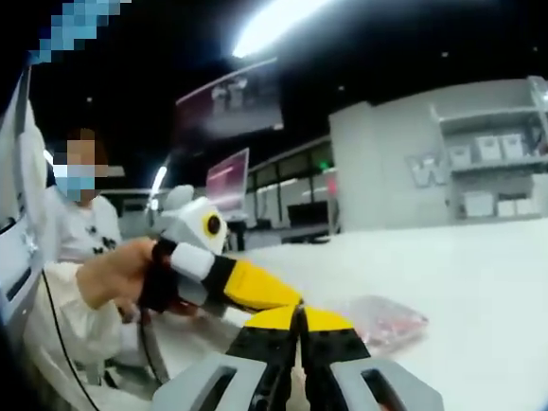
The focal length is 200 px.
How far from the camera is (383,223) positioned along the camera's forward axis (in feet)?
8.567

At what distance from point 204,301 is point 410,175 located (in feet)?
9.701

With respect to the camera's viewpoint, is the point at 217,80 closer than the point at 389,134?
Yes

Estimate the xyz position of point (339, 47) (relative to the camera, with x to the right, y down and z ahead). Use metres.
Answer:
(0.834, -2.231, 2.046)

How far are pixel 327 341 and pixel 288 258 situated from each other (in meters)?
0.507

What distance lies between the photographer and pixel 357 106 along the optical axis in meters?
2.877

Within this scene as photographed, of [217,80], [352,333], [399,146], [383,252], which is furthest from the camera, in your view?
[399,146]

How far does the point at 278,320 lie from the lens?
0.086 meters

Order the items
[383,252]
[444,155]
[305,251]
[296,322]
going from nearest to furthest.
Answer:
1. [296,322]
2. [383,252]
3. [305,251]
4. [444,155]

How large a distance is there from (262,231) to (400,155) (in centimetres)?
228.6

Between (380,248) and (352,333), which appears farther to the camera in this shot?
(380,248)

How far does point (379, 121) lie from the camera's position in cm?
261.3

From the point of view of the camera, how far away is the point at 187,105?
87.6 cm

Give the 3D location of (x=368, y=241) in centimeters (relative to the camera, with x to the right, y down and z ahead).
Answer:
(37.2, 13.9, 71.9)

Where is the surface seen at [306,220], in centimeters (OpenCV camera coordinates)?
(57.6, 26.3, 355.0)

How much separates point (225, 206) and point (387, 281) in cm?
65.1

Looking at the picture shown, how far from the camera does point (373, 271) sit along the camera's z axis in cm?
32.6

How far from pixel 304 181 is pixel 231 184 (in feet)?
11.661

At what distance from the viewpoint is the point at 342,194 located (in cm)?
319.4

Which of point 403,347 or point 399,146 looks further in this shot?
point 399,146

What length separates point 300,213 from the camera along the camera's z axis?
367.7 cm

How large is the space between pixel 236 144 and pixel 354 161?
267.5 centimetres

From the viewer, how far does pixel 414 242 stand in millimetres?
522
